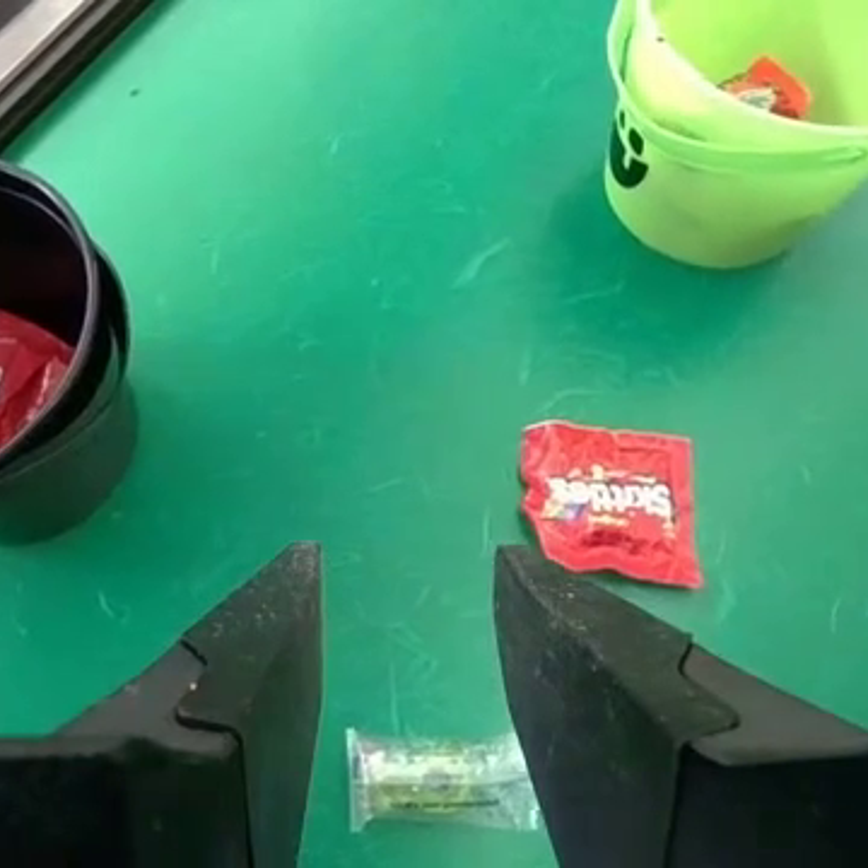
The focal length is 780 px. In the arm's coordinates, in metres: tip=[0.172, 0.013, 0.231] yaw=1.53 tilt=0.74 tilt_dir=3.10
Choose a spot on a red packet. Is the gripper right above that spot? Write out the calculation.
Red packet: at (608, 478)
Going straight down, the gripper lands at: (362, 705)
Error right in the picture: about 0.113 m
Error up in the picture: about 0.098 m
Picture right, in the arm's axes = (cos(yaw), sin(yaw)) = (cos(1.53), sin(1.53)) = (0.041, 0.999)
Picture up, in the arm's axes = (-sin(yaw), cos(yaw)) = (-0.999, 0.041)
Move = error right * picture right + error up * picture up = 0.113 * (0.041, 0.999) + 0.098 * (-0.999, 0.041) = (-0.093, 0.117) m
Target = tip + move = (0.172, 0.013) + (-0.093, 0.117) = (0.079, 0.130) m
Distance to move = sqrt((-0.093)^2 + 0.117^2) = 0.149 m
Lined up (within 0.02 m)? 0.149 >= 0.02, so no
